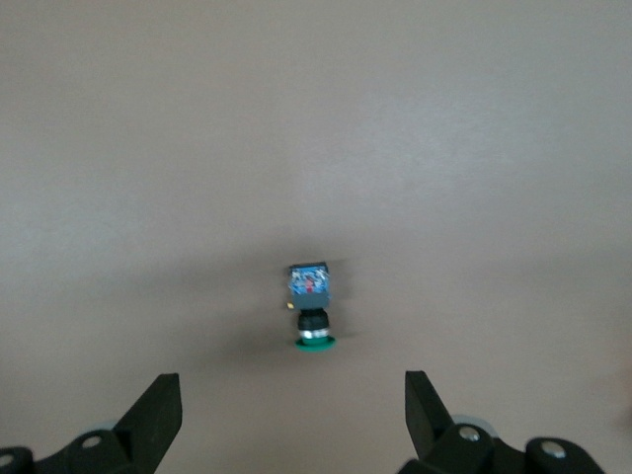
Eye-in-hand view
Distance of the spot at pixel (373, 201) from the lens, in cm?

That's 35.4cm.

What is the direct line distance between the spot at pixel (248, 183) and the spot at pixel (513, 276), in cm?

Estimated: 26.1cm.

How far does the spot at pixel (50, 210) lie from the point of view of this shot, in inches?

14.9in, roughly.

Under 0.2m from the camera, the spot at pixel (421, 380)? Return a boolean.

true

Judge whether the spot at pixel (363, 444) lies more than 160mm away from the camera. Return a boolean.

true

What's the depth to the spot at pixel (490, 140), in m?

About 0.342m from the camera.

